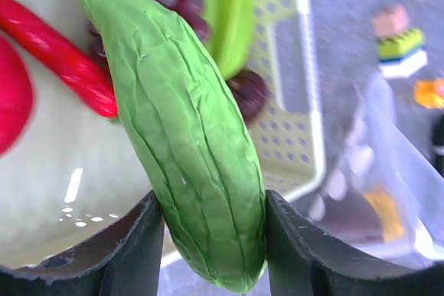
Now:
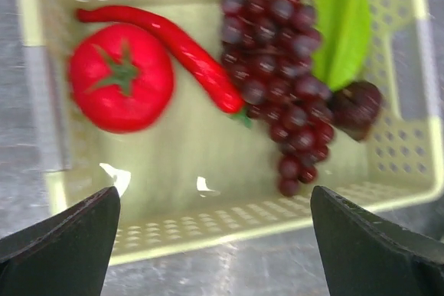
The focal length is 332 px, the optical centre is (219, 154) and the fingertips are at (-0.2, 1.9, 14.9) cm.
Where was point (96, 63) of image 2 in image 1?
out of view
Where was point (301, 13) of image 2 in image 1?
[187, 1]
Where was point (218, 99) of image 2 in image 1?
[93, 102]
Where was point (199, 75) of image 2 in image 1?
[64, 74]
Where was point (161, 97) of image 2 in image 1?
[16, 116]
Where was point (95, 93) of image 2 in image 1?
out of view
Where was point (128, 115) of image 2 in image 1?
out of view
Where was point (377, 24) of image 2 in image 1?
[260, 10]
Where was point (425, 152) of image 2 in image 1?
[307, 143]
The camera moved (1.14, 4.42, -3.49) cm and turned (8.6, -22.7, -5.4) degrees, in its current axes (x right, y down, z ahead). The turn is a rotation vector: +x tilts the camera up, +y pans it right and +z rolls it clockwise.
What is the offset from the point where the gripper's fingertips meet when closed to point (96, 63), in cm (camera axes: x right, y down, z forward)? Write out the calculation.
Match in image 1: out of view, so can't triangulate
Depth by eye ≈ 22.7 cm
Right of the camera = (x - centre x) * depth / focal length = (96 - 219) * 22.7 / 332 = -8.4 cm
Down from the camera = (y - centre y) * depth / focal length = (63 - 154) * 22.7 / 332 = -6.2 cm
From the fingertips = (right, down, depth) - fingertips = (-8.4, -6.2, 22.7) - (-0.2, 1.9, 14.9) = (-8.2, -8.1, 7.8) cm
Between the fingers? no
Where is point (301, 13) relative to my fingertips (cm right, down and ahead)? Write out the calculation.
Match in image 1: (187, 1)
Lens distortion: small
With the camera's turn undone = (187, 1) rotated by (-8.6, 22.7, 5.4) degrees = (332, 57)
Parallax in y = 57 - 13 = 44 px
Pixels from centre = 57 - 154 = -97 px
Depth = (focal length * move down - pixels from centre * move ahead) / parallax = (332 * 4.42 - (-97) * (-3.49)) / 44 = (1467.44 - 338.53) / 44 = 1128.91 / 44 = 25.7 cm
Right of the camera = (x - centre x) * depth / focal length = (301 - 219) * 25.7 / 332 = 6.3 cm
Down from the camera = (y - centre y) * depth / focal length = (13 - 154) * 25.7 / 332 = -10.9 cm
From the fingertips = (right, down, depth) - fingertips = (6.3, -10.9, 25.7) - (-0.2, 1.9, 14.9) = (6.5, -12.8, 10.8) cm
Between the fingers? no
